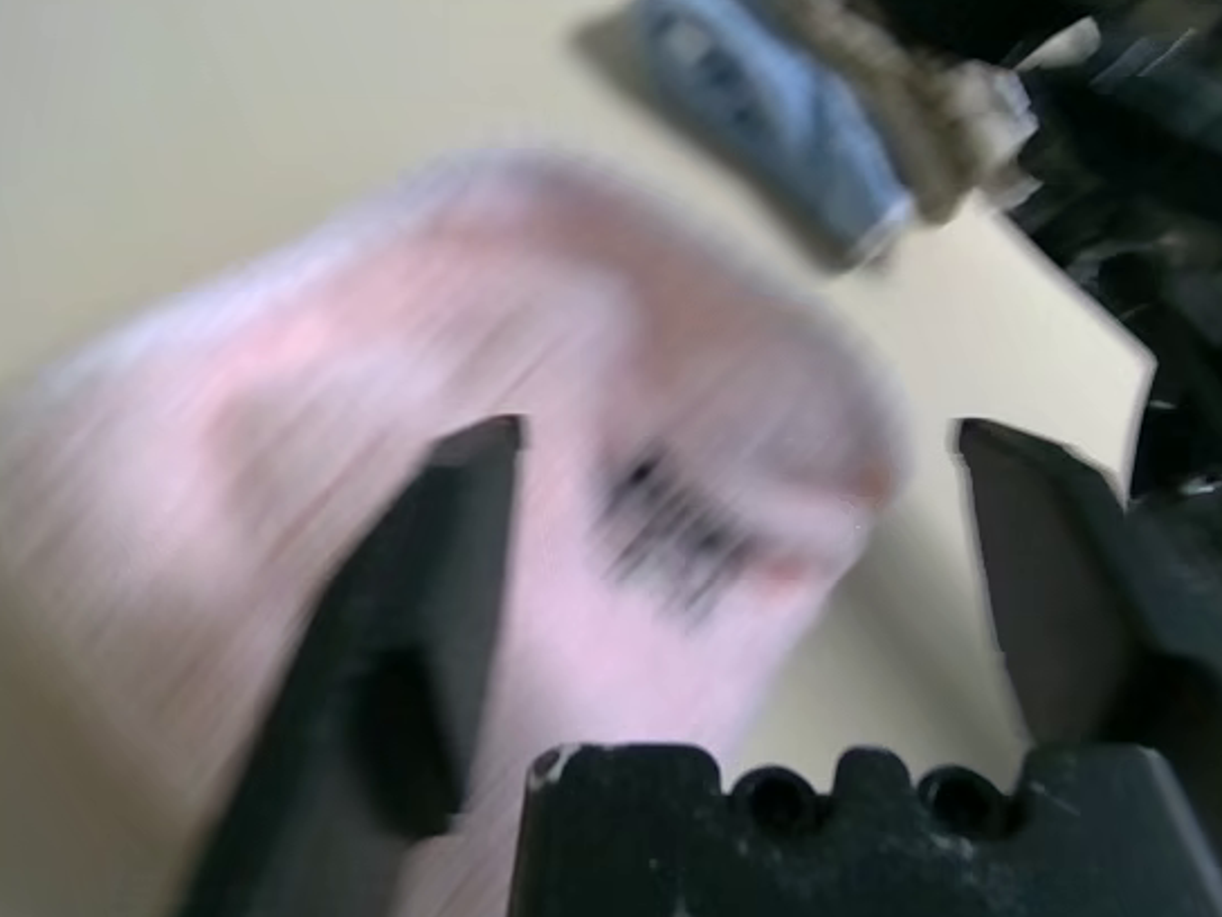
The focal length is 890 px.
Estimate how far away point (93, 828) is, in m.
0.15
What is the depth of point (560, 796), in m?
0.06
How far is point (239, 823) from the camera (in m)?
0.07
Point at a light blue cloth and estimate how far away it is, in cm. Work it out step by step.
Location: (722, 57)
Opposite edges: (723, 144), (833, 74)
Size in the image = sqrt((833 - 723)^2 + (144 - 74)^2) = 130 px
Actual size ≈ 6.0 cm
Distance from the camera = focal length * actual size / size in the image = 890 * 6.0 / 130 = 41.1 cm
